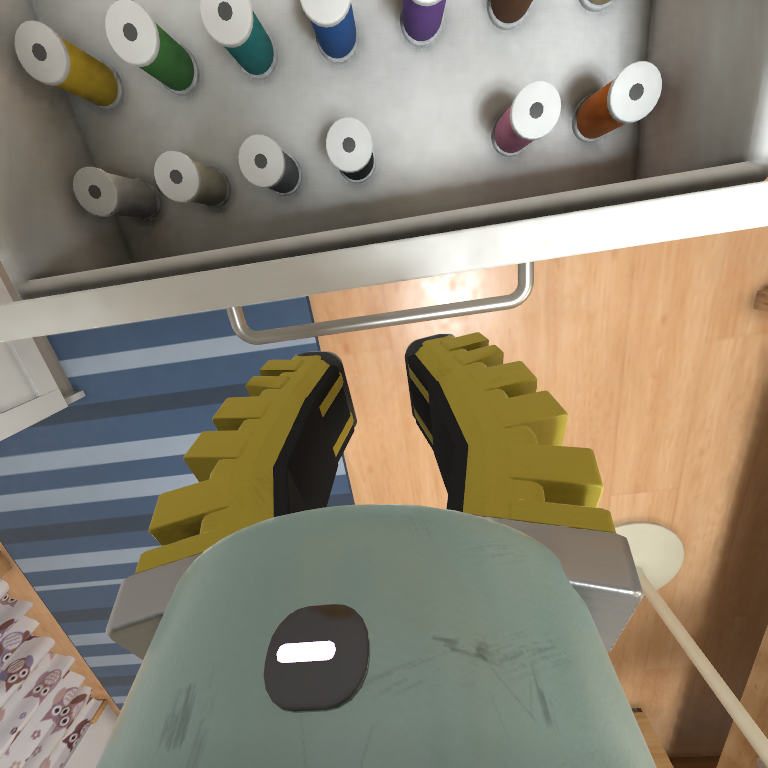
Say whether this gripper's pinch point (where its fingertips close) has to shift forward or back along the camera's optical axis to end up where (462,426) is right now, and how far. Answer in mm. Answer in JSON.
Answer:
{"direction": "back", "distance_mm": 37}

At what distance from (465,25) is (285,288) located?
0.709 ft

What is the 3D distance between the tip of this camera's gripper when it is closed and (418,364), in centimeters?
2.0

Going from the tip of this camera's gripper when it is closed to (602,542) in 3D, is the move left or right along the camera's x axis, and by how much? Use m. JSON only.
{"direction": "right", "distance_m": 0.033}

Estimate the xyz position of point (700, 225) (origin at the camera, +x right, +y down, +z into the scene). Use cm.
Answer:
(13.6, -6.8, 15.4)

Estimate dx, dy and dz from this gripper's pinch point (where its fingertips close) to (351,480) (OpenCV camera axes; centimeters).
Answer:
(-9.5, 28.1, 94.7)

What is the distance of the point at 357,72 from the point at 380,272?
0.569ft

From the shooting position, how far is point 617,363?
0.91 m

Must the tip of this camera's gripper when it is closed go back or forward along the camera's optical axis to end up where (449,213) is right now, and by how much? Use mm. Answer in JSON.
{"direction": "forward", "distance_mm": 67}

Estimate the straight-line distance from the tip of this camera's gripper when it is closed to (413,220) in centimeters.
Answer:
11.4

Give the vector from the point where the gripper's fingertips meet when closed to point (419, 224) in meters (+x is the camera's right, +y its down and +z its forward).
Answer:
(0.020, -0.088, 0.068)

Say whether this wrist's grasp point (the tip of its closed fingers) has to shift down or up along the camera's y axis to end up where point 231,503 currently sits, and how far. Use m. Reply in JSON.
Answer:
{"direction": "down", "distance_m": 0.018}

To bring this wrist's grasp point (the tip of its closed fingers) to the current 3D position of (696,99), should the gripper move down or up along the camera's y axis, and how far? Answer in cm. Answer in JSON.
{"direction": "up", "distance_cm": 16.4}

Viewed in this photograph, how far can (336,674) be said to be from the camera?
0.101 ft

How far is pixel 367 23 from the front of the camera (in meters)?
0.23

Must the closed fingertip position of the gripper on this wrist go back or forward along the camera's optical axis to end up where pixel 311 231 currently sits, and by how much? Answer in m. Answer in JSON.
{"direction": "forward", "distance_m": 0.157}

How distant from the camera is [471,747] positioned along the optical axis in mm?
28

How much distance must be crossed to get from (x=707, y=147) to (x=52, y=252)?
1.267 feet

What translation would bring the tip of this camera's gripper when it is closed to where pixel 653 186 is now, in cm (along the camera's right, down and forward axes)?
(13.4, -10.3, 5.8)

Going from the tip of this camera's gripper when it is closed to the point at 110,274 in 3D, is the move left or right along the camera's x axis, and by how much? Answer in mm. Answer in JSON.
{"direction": "left", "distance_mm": 151}
